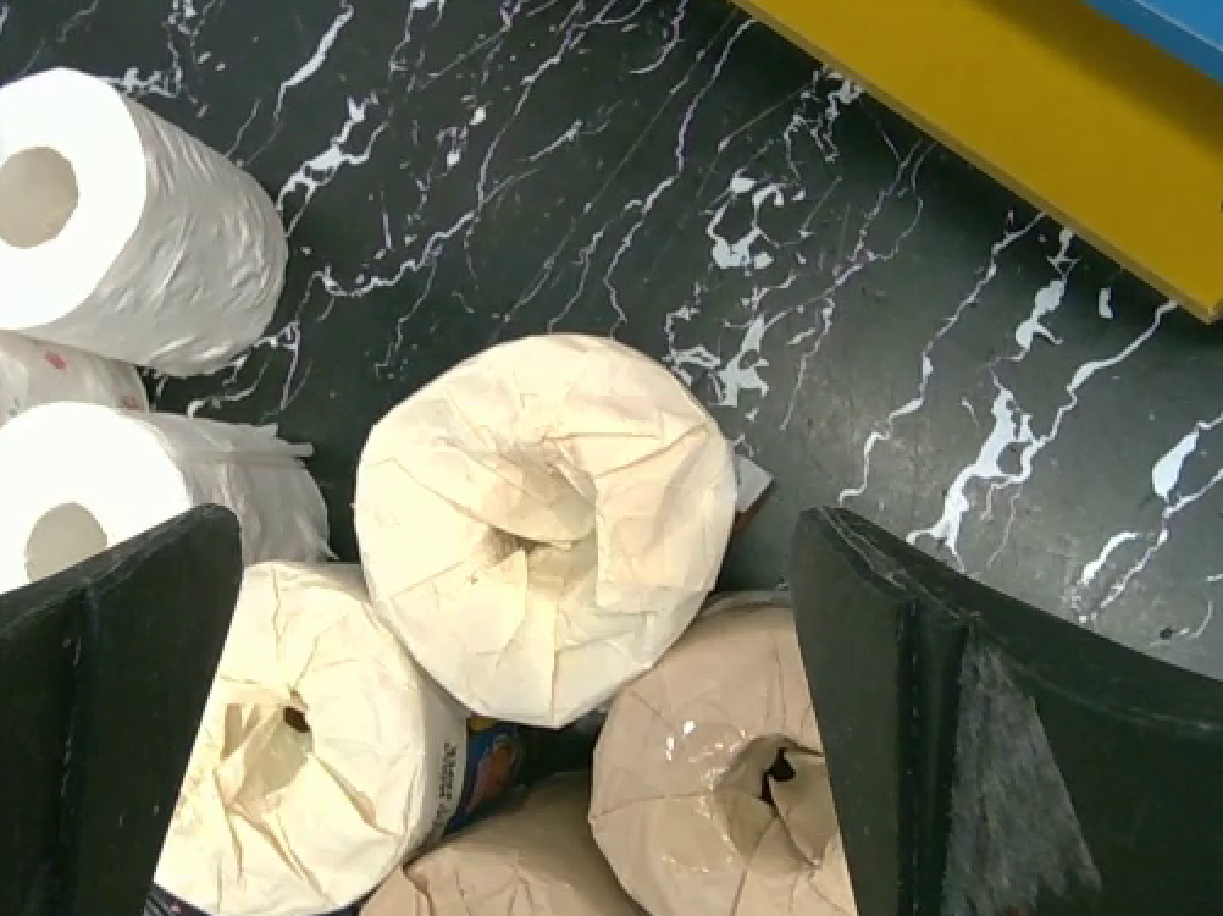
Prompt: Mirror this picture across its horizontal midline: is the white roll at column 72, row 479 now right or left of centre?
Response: left

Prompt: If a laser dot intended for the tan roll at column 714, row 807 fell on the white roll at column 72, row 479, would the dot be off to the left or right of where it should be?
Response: left

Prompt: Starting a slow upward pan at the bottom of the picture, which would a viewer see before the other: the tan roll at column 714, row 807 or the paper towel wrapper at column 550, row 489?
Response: the tan roll

